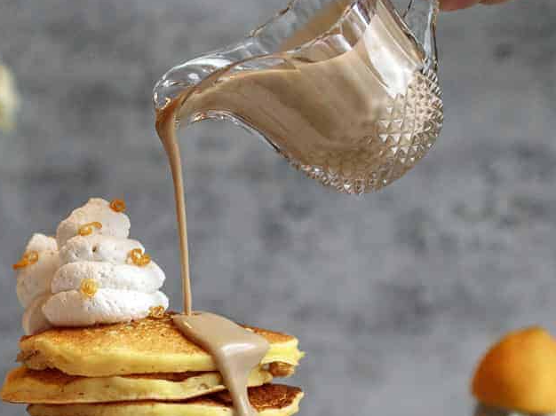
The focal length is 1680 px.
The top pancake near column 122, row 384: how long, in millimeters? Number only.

105

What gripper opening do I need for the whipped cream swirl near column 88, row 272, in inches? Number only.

2.1

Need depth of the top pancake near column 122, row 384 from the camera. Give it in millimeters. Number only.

598

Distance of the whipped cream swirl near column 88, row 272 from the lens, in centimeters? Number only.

63.7

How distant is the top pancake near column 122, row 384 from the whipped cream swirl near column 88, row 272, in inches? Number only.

2.3

